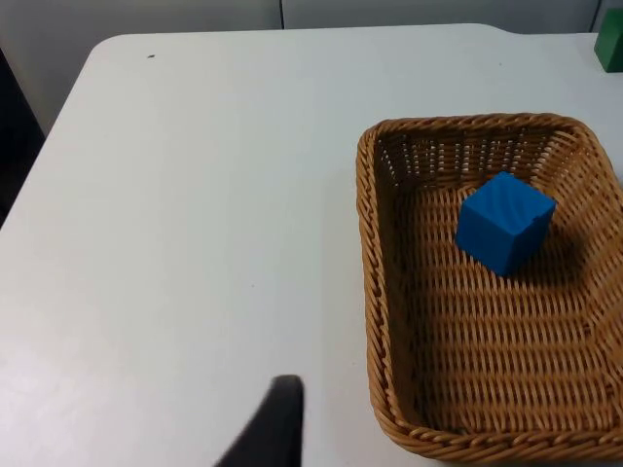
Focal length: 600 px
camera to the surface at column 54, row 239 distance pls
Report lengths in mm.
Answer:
549 mm
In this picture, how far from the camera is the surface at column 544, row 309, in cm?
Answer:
45.8 cm
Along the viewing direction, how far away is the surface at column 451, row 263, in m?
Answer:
0.492 m
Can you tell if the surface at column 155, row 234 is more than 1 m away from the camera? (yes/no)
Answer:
no
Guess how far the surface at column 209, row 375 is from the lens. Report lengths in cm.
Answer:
44.7 cm
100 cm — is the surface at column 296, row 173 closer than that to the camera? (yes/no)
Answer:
yes
